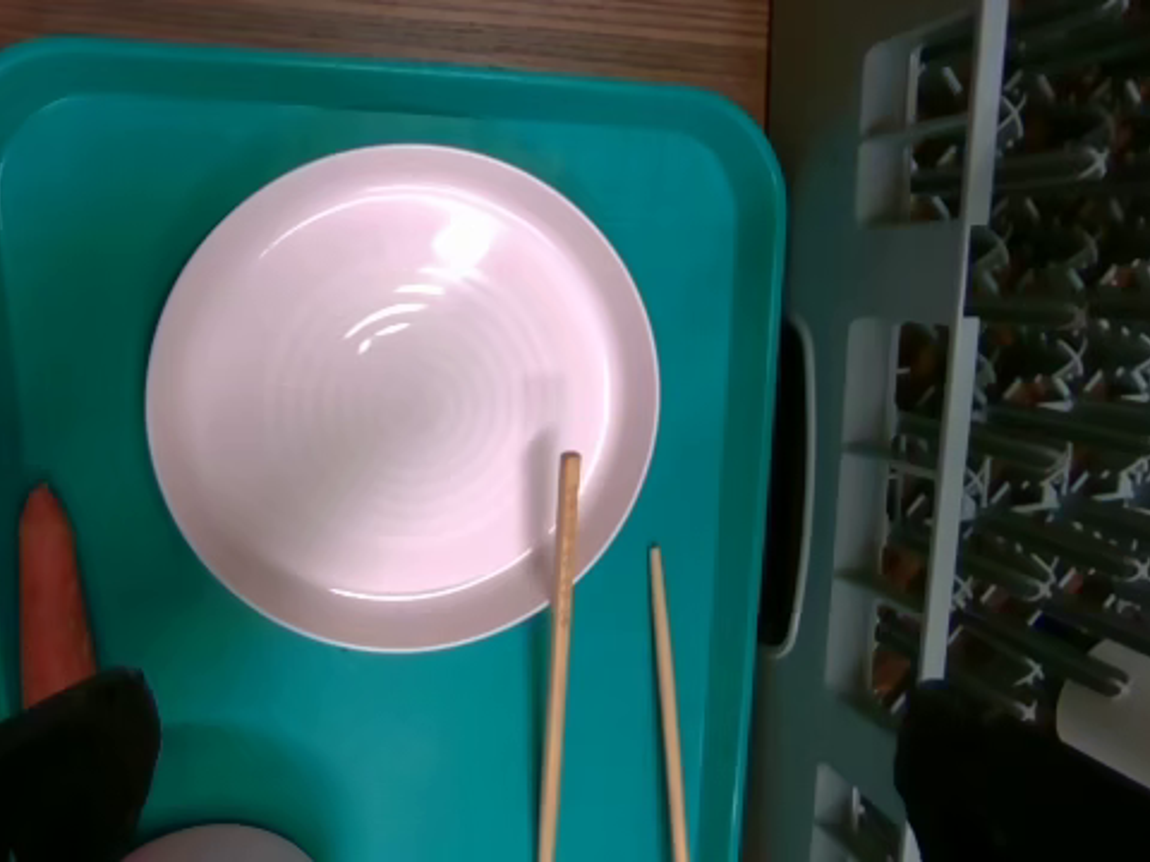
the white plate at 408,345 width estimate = 0.186 m.
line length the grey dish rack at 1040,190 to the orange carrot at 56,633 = 0.450 m.
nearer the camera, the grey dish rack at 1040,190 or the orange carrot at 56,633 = The orange carrot.
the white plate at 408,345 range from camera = 0.295 m.
